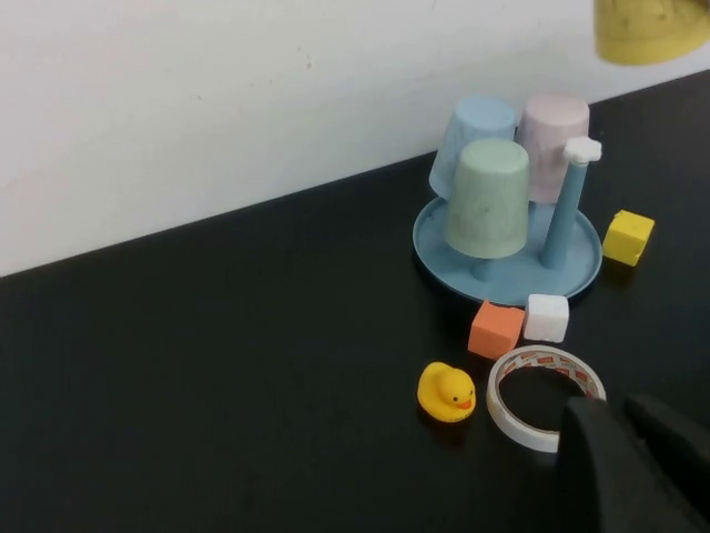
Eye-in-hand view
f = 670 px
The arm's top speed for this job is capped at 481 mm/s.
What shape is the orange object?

Roughly a cube

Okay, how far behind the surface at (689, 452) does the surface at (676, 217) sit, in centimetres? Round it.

62 cm.

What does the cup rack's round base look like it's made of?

It seems to be made of plastic.

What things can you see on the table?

Cups on a rack, three blocks, a rubber duck, a roll of tape

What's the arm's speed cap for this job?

The arm's speed is capped at 481 mm/s.

